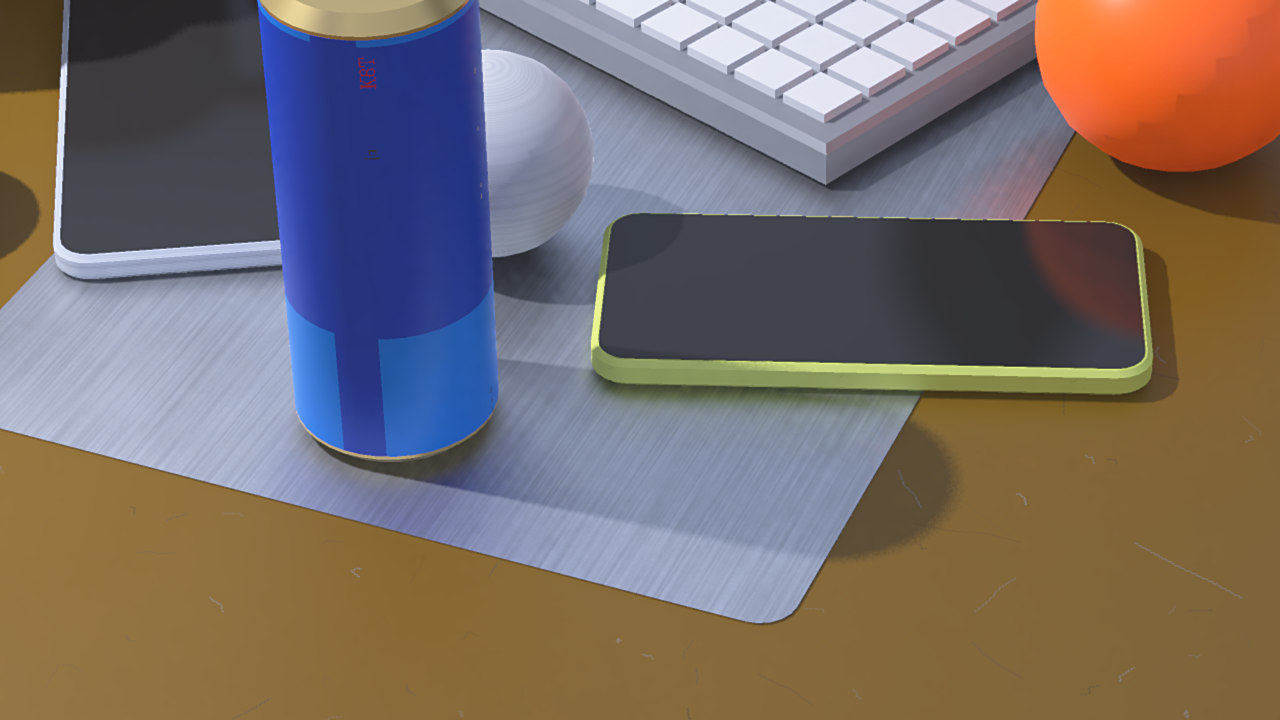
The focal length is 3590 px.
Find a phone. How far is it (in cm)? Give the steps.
Location: (872, 304)
Endpoints: (596, 296), (1148, 309)
Size in the image = √((1148 - 596)² + (309 - 296)²) = 552 px
True size ≈ 14.7 cm
Depth = focal length · true size / size in the image = 3590 · 14.7 / 552 = 95.6 cm
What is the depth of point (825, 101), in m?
1.023
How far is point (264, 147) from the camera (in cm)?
102.5
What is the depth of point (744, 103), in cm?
102.9
